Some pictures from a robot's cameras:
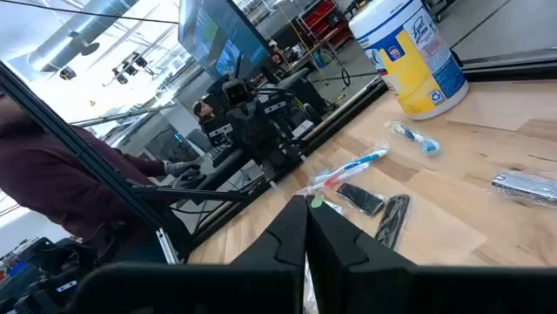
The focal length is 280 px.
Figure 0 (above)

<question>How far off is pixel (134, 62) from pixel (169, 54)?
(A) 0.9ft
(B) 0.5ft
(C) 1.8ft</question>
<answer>C</answer>
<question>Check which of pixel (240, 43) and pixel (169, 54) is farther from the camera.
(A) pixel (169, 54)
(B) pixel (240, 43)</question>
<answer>A</answer>
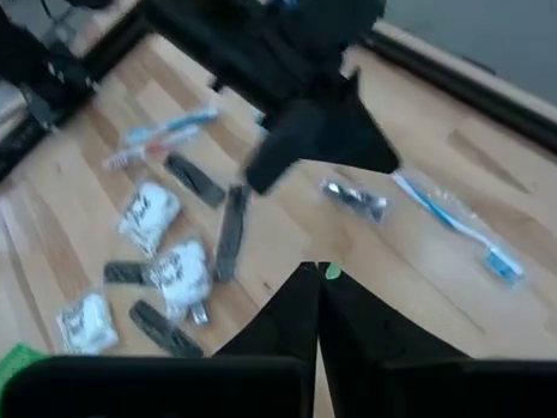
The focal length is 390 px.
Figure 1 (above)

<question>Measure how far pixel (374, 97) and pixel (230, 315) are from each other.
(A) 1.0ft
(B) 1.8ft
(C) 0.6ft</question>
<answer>A</answer>
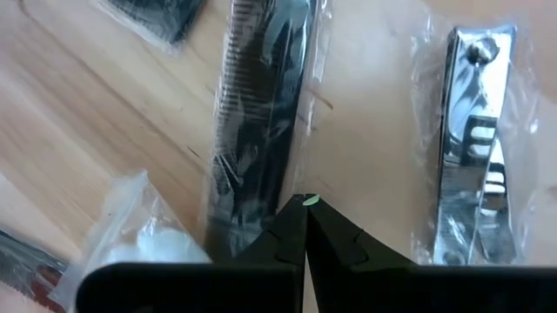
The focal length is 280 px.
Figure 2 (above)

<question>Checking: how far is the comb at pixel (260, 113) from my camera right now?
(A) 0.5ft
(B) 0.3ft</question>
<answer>B</answer>
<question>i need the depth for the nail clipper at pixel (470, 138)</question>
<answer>0.3ft</answer>
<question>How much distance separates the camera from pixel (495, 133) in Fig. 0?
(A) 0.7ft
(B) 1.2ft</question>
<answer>B</answer>
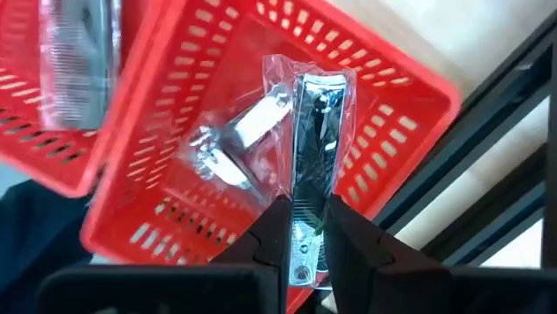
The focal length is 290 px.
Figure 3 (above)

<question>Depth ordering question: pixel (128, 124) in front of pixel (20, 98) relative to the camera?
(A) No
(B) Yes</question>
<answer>B</answer>
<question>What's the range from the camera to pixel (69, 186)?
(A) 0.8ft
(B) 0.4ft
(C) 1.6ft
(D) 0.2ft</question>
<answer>B</answer>
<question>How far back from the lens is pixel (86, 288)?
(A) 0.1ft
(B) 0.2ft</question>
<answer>A</answer>
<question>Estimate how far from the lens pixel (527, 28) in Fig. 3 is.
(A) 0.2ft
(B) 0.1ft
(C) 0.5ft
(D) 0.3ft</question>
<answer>C</answer>
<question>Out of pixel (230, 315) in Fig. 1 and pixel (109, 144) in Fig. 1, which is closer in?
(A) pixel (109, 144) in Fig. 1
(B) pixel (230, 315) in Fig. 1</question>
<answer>B</answer>
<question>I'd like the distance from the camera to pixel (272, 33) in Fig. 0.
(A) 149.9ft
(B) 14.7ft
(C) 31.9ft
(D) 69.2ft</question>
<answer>B</answer>
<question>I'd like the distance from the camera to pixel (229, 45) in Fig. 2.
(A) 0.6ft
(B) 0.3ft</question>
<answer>B</answer>
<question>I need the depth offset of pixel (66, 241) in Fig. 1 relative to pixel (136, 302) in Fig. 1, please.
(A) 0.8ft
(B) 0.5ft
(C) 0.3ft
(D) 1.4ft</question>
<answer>C</answer>
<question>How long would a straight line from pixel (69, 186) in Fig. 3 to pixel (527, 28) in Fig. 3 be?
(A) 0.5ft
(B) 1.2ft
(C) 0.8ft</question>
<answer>C</answer>
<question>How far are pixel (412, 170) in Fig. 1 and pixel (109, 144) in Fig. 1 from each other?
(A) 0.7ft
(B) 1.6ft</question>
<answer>B</answer>
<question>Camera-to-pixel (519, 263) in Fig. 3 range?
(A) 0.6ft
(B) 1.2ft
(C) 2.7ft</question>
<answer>A</answer>
